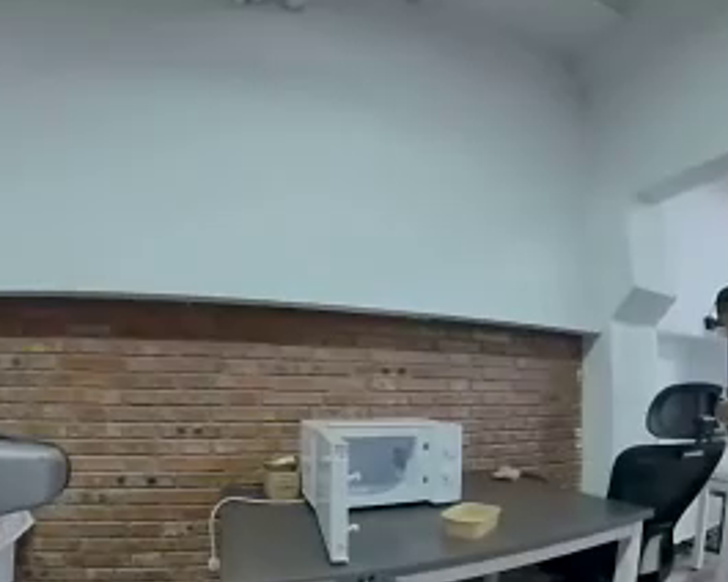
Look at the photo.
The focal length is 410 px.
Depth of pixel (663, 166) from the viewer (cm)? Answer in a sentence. From the viewpoint of this photo, pixel (663, 166) is 176.6 cm away.
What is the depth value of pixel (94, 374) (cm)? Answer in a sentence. The distance between the lens and pixel (94, 374) is 126.6 cm.
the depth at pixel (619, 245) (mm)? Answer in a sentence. Relative to the camera, pixel (619, 245) sits at a depth of 1880 mm.
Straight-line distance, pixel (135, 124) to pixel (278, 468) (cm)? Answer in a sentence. Pixel (278, 468) lies at a distance from pixel (135, 124) of about 131.0 cm.
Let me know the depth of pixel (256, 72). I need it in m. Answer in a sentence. Measured from the camera, pixel (256, 72) is 1.594 m away.
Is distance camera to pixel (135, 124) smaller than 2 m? yes
